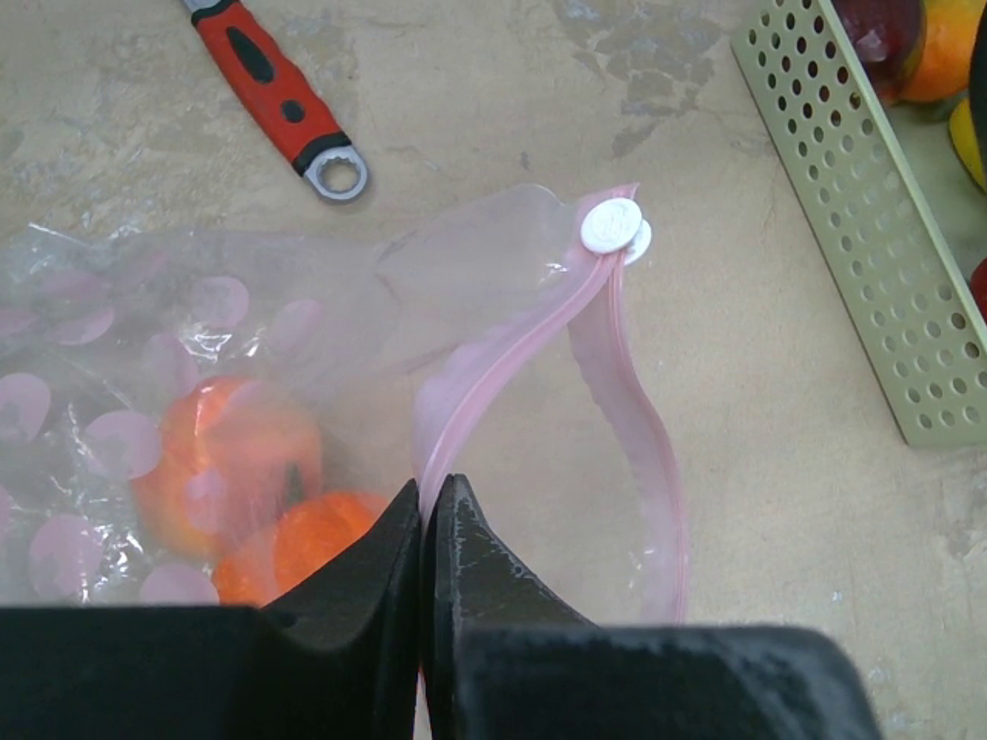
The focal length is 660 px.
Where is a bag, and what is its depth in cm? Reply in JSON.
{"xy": [162, 404], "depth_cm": 29.8}
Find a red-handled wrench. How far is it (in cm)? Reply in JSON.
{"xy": [275, 93], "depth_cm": 35.1}
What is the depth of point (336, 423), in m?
0.330
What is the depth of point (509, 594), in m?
0.082
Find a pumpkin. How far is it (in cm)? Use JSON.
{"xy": [239, 435], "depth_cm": 28.0}
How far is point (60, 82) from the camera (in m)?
0.354
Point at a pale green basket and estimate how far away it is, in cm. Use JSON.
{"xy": [889, 230], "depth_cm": 33.1}
